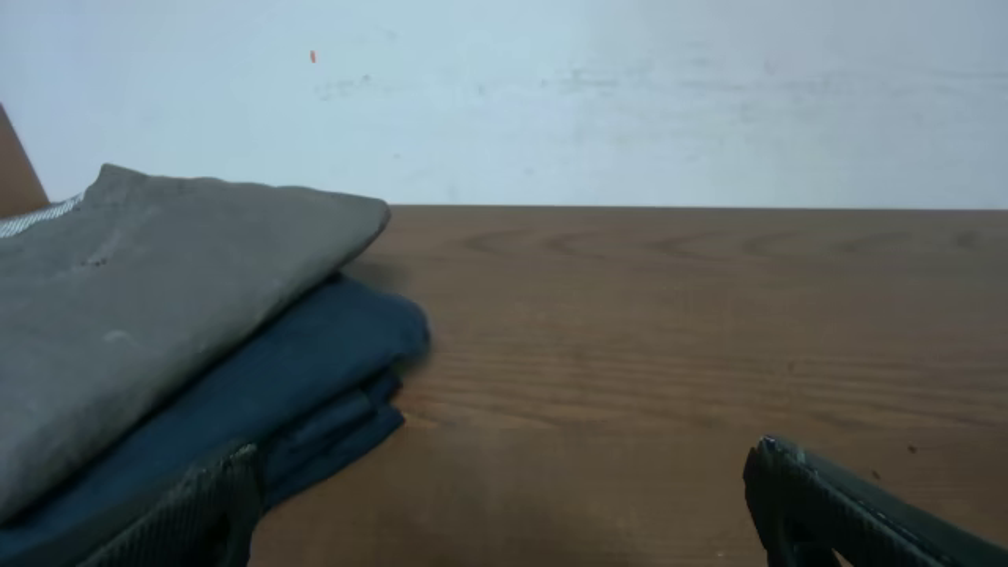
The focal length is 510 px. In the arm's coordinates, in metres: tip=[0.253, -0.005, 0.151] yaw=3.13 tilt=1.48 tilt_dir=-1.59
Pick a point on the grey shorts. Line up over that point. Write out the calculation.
Grey shorts: pixel (142, 300)
Where the gripper would land: below the image
Gap right in the image ≈ -0.173 m
Gap up in the image ≈ 0.140 m
Image right, in the arm's axes = (cos(yaw), sin(yaw)) = (cos(3.13), sin(3.13)) = (-1.000, 0.012)
Image up, in the arm's axes = (-sin(yaw), cos(yaw)) = (-0.012, -1.000)
Move = gap right × image right + gap up × image up = -0.173 × (-1.000, 0.012) + 0.140 × (-0.012, -1.000) = (0.171, -0.142) m
Goal = tip + move = (0.253, -0.005) + (0.171, -0.142) = (0.424, -0.147) m
Length of the move = √(0.171² + (-0.142)²) = 0.222 m
Lined up before moving (within 0.02 m)? 0.222 ≥ 0.02, so no
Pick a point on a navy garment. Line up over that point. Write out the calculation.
Navy garment: pixel (300, 378)
Where the gripper would land: below the image
Gap right in the image ≈ -0.107 m
Gap up in the image ≈ 0.144 m
Image right, in the arm's axes = (cos(yaw), sin(yaw)) = (cos(3.13), sin(3.13)) = (-1.000, 0.012)
Image up, in the arm's axes = (-sin(yaw), cos(yaw)) = (-0.012, -1.000)
Move = gap right × image right + gap up × image up = -0.107 × (-1.000, 0.012) + 0.144 × (-0.012, -1.000) = (0.105, -0.145) m
Goal = tip + move = (0.253, -0.005) + (0.105, -0.145) = (0.358, -0.150) m
Length of the move = √(0.105² + (-0.145)²) = 0.179 m
Lined up before moving (within 0.02 m)? 0.179 ≥ 0.02, so no
